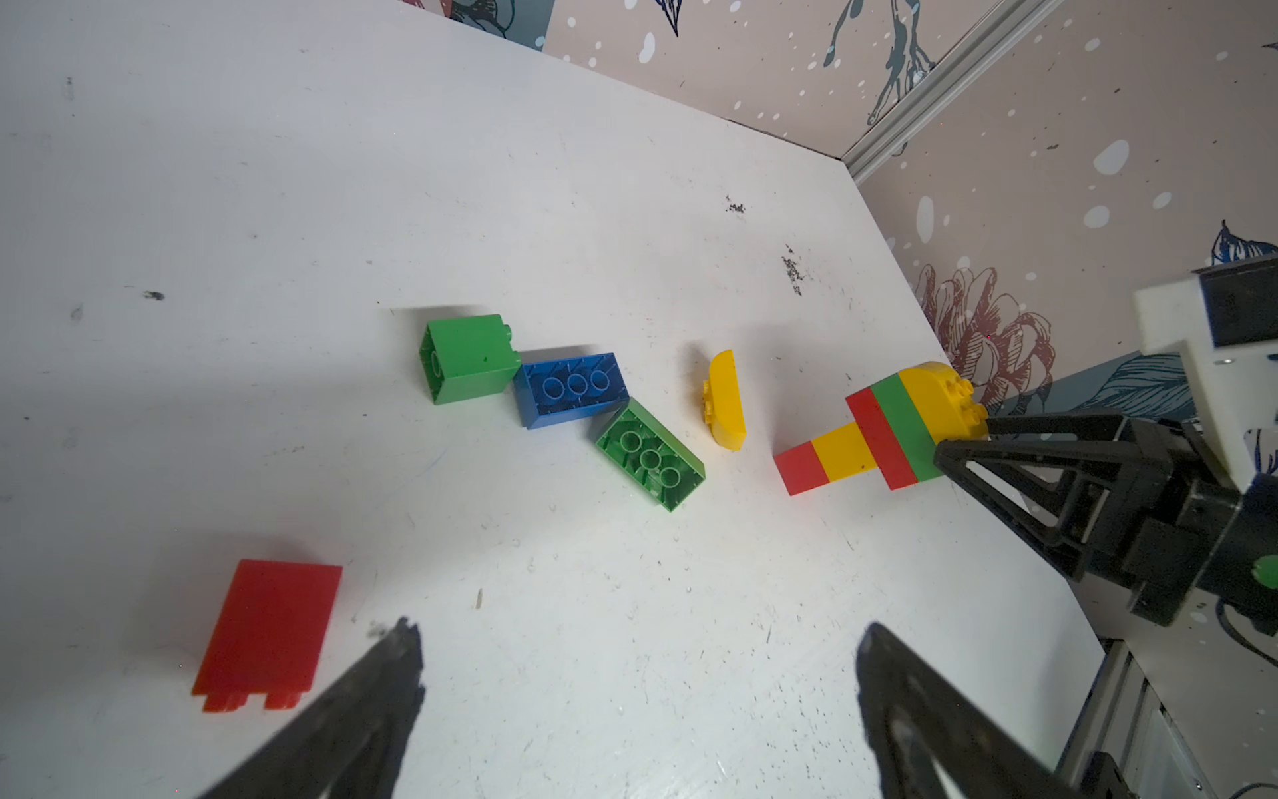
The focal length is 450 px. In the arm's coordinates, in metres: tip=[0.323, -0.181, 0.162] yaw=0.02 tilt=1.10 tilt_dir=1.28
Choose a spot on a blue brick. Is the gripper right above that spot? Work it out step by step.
Blue brick: pixel (570, 389)
Spot straight below the gripper: (470, 664)
Gap right in the image ≈ 0.028 m
Gap up in the image ≈ 0.130 m
Image right, in the arm's axes = (cos(yaw), sin(yaw)) = (cos(0.02), sin(0.02)) = (1.000, 0.020)
Image up, in the arm's axes = (-sin(yaw), cos(yaw)) = (-0.020, 1.000)
Move = gap right × image right + gap up × image up = 0.028 × (1.000, 0.020) + 0.130 × (-0.020, 1.000) = (0.025, 0.131) m
New position = tip + move = (0.323, -0.181) + (0.025, 0.131) = (0.348, -0.050) m
Length of the move = √(0.025² + 0.131²) = 0.133 m
Lined up (within 0.02 m)? 0.133 ≥ 0.02, so no
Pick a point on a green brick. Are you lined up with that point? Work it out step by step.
Green brick: pixel (636, 439)
Spot straight below the gripper: (470, 664)
Gap right in the image ≈ 0.073 m
Gap up in the image ≈ 0.113 m
Image right, in the arm's axes = (cos(yaw), sin(yaw)) = (cos(0.02), sin(0.02)) = (1.000, 0.020)
Image up, in the arm's axes = (-sin(yaw), cos(yaw)) = (-0.020, 1.000)
Move = gap right × image right + gap up × image up = 0.073 × (1.000, 0.020) + 0.113 × (-0.020, 1.000) = (0.071, 0.114) m
New position = tip + move = (0.323, -0.181) + (0.071, 0.114) = (0.394, -0.067) m
Length of the move = √(0.071² + 0.114²) = 0.134 m
Lined up (within 0.02 m)? 0.134 ≥ 0.02, so no
